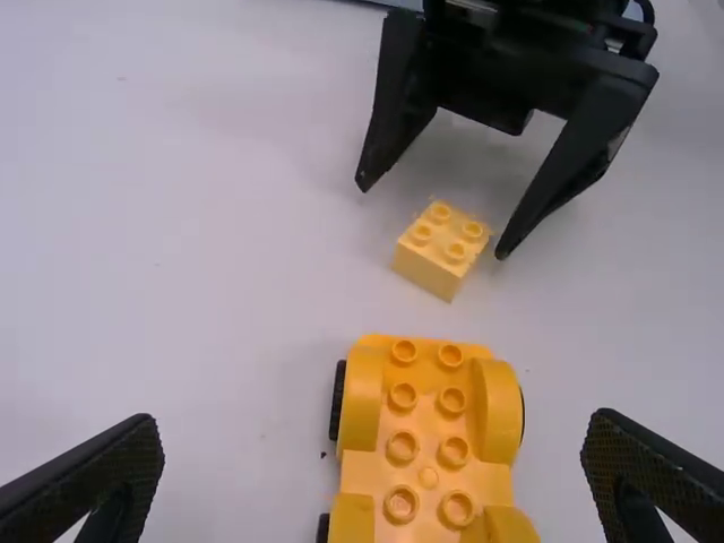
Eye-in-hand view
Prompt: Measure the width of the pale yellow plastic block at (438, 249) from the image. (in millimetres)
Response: ~31 millimetres

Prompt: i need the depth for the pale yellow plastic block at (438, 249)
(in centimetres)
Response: ~18.8 centimetres

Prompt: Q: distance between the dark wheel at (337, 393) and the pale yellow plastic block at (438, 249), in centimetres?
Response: ~7.9 centimetres

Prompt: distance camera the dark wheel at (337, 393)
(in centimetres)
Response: ~14.1 centimetres

